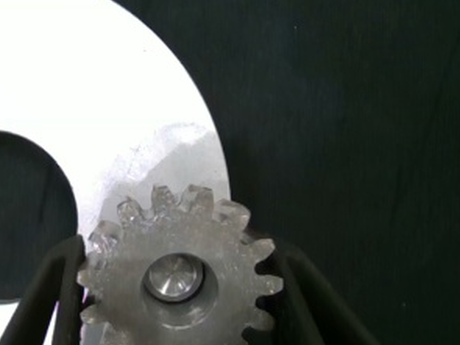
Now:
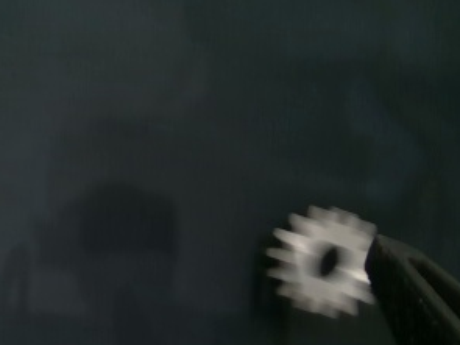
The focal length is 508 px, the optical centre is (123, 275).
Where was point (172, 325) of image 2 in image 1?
out of view
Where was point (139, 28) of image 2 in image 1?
out of view
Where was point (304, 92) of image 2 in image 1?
out of view
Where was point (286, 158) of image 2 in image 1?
out of view
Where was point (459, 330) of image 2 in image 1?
on the gripper
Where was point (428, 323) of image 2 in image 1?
on the gripper
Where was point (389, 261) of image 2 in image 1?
on the gripper
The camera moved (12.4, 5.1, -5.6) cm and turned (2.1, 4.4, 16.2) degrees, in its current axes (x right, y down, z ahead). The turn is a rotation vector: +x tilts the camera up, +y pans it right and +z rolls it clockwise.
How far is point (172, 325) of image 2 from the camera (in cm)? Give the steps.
Same point in image 1: out of view, so can't triangulate
Estimated depth ~ 22.4 cm
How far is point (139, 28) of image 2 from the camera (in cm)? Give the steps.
Same point in image 1: out of view, so can't triangulate
Estimated depth ~ 20.7 cm
